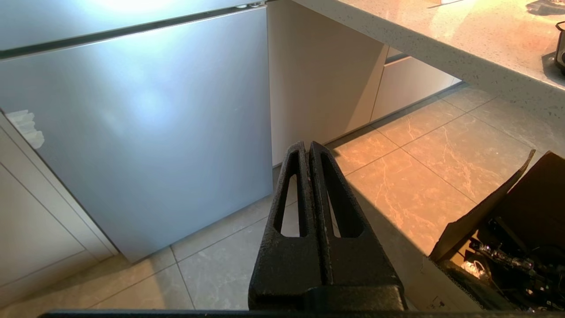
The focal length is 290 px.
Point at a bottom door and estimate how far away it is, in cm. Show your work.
Position in the image: (145, 127)
Opposite edges: (48, 164), (269, 120)
Span in the image = sqrt((269 - 48)^2 + (164 - 120)^2) = 225 px
Real span: about 60.6 cm
Distance = focal length * real span / span in the image = 290 * 60.6 / 225 = 78.1 cm
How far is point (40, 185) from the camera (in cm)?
78.1
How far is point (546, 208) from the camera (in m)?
0.969
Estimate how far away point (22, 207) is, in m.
0.792
